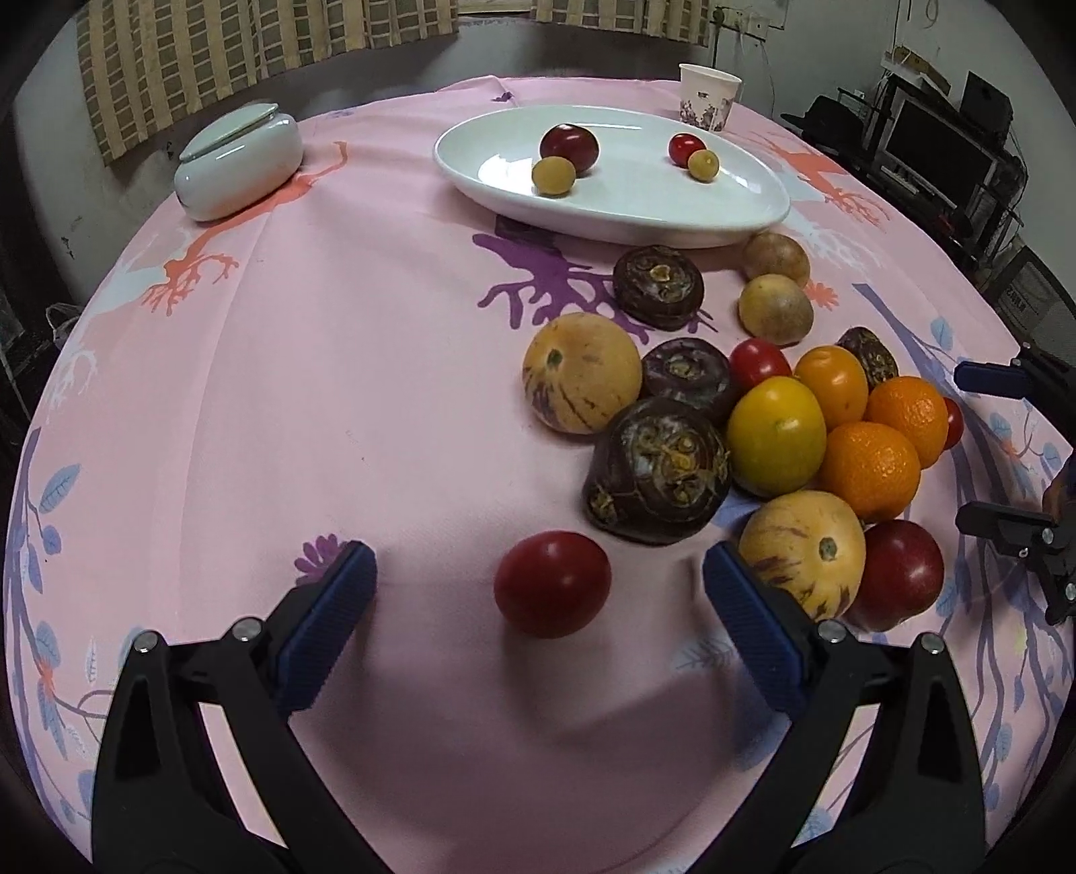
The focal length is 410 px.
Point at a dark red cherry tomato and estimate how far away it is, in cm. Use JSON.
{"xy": [551, 583], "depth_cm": 9.9}
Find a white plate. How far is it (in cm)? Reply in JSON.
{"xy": [633, 198], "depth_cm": 24.4}
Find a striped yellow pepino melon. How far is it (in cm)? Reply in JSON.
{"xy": [805, 544], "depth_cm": 9.7}
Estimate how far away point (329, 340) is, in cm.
17.0
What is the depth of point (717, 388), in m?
0.141
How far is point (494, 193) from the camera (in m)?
0.185
